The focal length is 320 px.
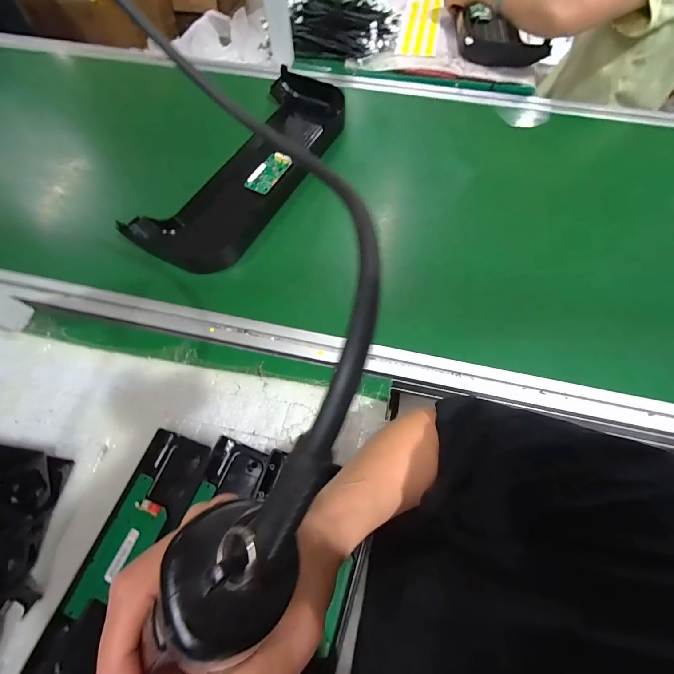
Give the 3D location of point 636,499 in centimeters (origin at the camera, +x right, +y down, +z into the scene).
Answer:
(13.7, 7.5, 14.5)

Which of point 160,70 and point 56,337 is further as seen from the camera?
point 160,70

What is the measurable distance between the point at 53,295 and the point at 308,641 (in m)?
0.612

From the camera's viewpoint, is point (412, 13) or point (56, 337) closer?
point (56, 337)

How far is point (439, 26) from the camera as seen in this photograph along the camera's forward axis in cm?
78.1

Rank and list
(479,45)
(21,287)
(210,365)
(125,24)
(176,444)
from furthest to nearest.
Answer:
(125,24)
(479,45)
(21,287)
(210,365)
(176,444)

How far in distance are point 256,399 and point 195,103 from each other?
595 mm

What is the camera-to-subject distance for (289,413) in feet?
1.362

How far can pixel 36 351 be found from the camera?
462mm

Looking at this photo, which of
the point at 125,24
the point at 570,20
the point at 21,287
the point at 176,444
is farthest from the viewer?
the point at 125,24

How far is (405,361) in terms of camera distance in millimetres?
464

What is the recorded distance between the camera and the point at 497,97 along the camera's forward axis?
0.681m

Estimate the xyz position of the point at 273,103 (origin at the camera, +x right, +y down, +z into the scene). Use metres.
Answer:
(-0.136, -0.503, 0.680)

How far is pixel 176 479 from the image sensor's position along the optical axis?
383mm

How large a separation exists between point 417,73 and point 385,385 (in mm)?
721

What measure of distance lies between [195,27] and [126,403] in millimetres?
1388

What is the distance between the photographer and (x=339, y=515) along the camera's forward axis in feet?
0.667

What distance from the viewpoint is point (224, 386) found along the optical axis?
1.413 ft

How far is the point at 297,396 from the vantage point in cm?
42.5

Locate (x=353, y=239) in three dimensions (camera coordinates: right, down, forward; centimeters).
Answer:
(3.1, -18.3, 59.5)

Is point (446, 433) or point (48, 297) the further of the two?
point (48, 297)

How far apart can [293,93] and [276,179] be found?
0.251m

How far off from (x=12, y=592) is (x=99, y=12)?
220.2 centimetres
